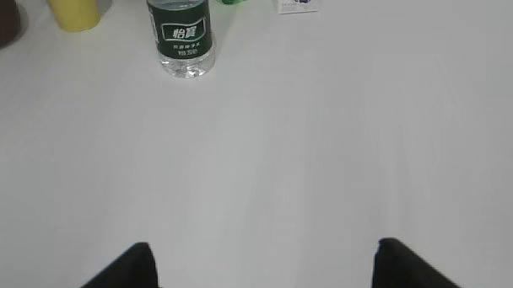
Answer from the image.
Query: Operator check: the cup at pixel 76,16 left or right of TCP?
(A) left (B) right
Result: (A) left
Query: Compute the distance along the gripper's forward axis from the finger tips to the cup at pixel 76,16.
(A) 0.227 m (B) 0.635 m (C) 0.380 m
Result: (C) 0.380 m
